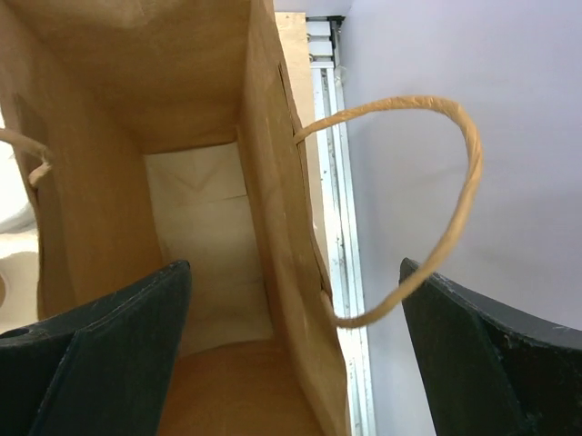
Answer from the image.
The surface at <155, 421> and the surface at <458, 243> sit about 10.3 inches from each other.
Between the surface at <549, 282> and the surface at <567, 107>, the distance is 4.0 inches.
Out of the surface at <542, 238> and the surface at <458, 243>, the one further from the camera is the surface at <458, 243>.
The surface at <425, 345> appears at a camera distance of 4.7 inches.
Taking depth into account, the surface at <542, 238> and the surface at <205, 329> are 14.6 inches apart.
